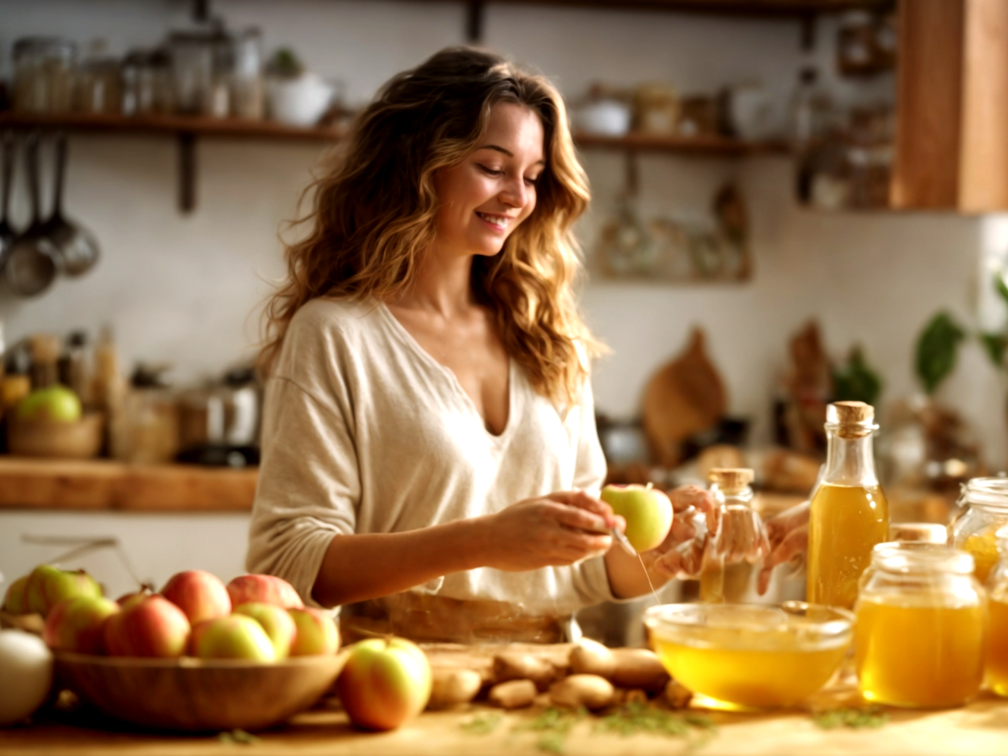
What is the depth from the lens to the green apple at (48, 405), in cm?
365.2
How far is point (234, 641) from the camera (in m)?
1.23
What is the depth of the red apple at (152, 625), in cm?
123.5
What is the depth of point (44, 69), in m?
3.75
